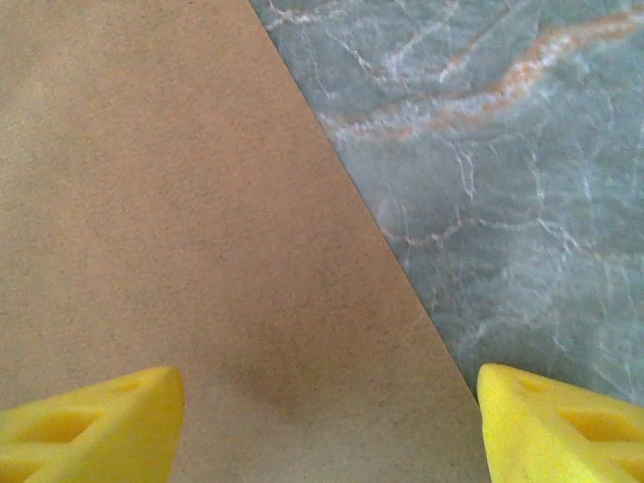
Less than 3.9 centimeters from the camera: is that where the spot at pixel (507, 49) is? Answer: No
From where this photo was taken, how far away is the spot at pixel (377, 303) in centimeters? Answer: 10.1 centimeters
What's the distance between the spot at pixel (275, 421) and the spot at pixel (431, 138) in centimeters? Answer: 8.6 centimeters
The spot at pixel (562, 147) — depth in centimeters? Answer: 9.0 centimeters
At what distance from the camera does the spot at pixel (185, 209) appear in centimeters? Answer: 11.5 centimeters
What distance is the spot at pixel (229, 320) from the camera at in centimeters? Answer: 11.1 centimeters
